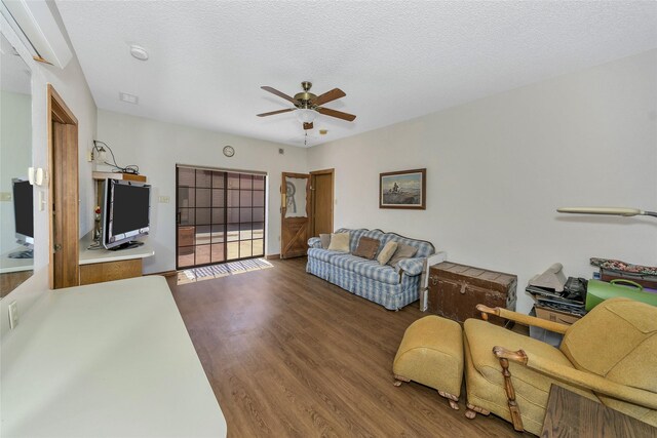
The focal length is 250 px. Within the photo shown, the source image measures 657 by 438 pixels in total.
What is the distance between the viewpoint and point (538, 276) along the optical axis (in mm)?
2412

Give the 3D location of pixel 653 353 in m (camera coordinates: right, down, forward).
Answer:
(1.56, 0.65, 1.21)

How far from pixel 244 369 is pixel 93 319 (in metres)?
1.26

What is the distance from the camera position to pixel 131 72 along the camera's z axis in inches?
102

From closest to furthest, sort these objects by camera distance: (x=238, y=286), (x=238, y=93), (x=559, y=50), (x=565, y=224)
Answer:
(x=559, y=50), (x=565, y=224), (x=238, y=93), (x=238, y=286)

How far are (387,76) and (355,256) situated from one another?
8.45 feet

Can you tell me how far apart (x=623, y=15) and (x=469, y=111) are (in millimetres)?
1468

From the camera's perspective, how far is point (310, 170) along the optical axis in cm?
595

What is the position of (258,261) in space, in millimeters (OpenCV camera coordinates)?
(-1527, 914, 5465)

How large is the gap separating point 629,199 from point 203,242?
5.92 meters

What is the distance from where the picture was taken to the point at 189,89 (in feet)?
9.72

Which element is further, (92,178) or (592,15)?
(92,178)

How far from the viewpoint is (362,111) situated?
3523 millimetres

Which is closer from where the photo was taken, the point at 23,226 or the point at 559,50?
the point at 23,226

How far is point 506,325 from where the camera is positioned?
268 cm

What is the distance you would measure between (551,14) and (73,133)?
3808 millimetres

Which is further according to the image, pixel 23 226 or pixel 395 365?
pixel 395 365

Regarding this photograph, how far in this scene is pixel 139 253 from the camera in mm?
2316

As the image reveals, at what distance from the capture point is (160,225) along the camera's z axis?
4.22 m

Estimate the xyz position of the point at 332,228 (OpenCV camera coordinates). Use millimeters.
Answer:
(77, 197, 5367)

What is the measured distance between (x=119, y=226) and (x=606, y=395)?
148 inches

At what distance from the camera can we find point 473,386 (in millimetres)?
1638

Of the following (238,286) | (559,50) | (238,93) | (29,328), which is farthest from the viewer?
(238,286)
